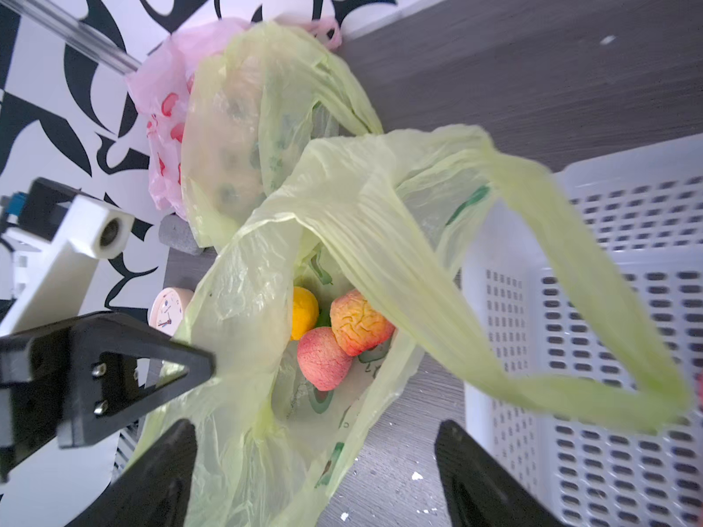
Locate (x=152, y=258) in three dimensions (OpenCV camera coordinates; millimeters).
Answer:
(-472, -12, 657)

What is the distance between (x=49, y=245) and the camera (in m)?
0.15

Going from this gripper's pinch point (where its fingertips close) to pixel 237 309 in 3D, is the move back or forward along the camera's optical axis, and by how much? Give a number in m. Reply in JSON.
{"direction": "forward", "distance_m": 0.099}

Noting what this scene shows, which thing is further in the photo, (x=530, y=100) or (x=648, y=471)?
(x=530, y=100)

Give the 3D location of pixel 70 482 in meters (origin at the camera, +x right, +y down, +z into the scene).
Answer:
(-0.567, 0.413, 0.537)

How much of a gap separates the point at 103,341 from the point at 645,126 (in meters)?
0.42

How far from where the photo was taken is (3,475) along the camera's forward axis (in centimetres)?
12.4

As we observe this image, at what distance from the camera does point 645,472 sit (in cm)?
23.1

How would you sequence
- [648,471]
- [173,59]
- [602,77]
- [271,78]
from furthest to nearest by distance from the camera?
[173,59], [271,78], [602,77], [648,471]

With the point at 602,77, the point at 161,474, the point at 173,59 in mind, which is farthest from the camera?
the point at 173,59

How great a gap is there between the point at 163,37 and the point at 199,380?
2.025ft

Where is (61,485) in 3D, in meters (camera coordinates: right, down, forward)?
(-0.572, 0.408, 0.524)

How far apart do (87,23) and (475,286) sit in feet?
2.52

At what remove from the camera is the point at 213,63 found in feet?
1.49

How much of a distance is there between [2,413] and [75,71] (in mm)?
677

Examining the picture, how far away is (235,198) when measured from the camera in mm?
473

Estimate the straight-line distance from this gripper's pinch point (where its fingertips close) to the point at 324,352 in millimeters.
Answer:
218

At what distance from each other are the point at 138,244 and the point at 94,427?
0.60 metres

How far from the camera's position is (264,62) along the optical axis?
1.404 feet

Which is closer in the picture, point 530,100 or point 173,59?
point 530,100

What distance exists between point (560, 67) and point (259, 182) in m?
0.39

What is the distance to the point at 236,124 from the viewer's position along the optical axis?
478mm

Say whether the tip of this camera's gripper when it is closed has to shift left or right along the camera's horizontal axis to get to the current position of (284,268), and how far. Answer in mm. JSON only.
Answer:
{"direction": "left", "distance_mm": 40}

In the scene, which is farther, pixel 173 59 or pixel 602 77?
pixel 173 59

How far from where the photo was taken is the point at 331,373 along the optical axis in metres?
0.31

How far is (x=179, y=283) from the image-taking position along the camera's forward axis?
58.9 cm

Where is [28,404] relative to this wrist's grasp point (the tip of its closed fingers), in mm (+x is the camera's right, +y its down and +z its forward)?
(-155, 15, 39)
